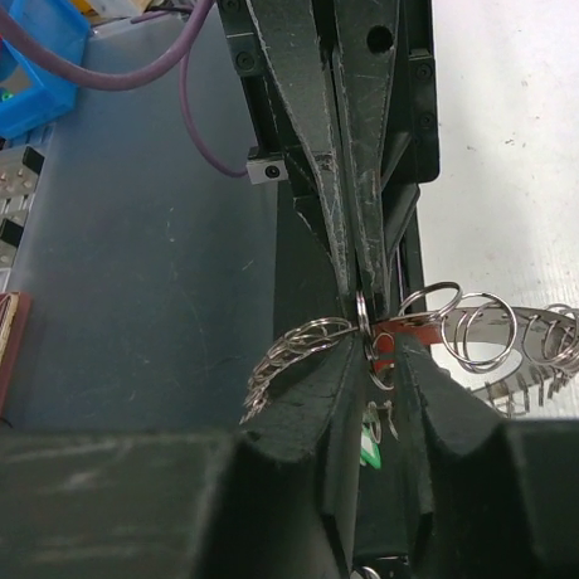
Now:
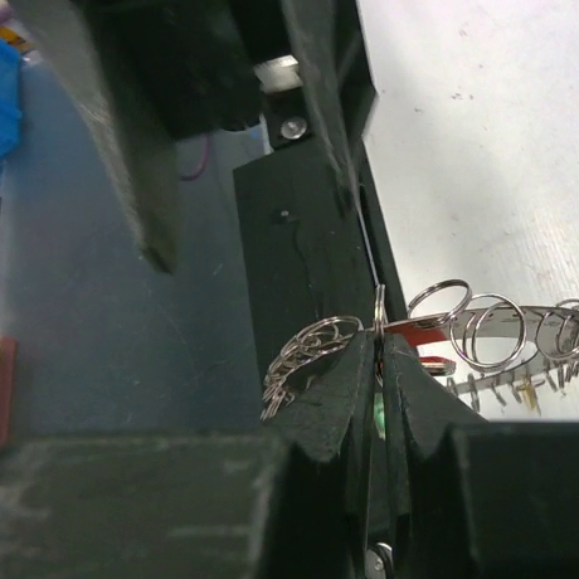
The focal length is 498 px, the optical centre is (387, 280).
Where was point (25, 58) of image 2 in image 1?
[95, 30]
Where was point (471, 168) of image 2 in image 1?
[514, 212]
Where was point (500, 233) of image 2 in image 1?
[533, 280]
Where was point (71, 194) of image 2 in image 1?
[114, 166]
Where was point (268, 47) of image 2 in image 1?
moved
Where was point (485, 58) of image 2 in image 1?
[542, 111]
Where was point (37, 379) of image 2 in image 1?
[46, 340]
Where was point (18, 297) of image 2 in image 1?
[42, 257]
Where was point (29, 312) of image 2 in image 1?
[51, 273]
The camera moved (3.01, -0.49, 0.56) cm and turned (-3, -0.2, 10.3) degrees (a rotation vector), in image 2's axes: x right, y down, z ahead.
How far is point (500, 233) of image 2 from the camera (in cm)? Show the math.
Same point in image 1: (533, 280)
Lens distortion: small
With the camera's turn undone = (533, 280) rotated by (3, 0.2, -10.3) degrees = (531, 228)
Shift in x = 531 − 500 = 31 px
Pixels from centre = 531 − 387 = 144 px
Depth = (focal length × move right − pixels from centre × move ahead) / shift = (498 × 3.01 − 144 × 0.56) / 31 = (1498.98 − 80.64) / 31 = 1418.34 / 31 = 45.8 cm
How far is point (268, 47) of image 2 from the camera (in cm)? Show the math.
Same point in image 1: it moved, so can't triangulate
Estimated depth ≈ 19.1 cm
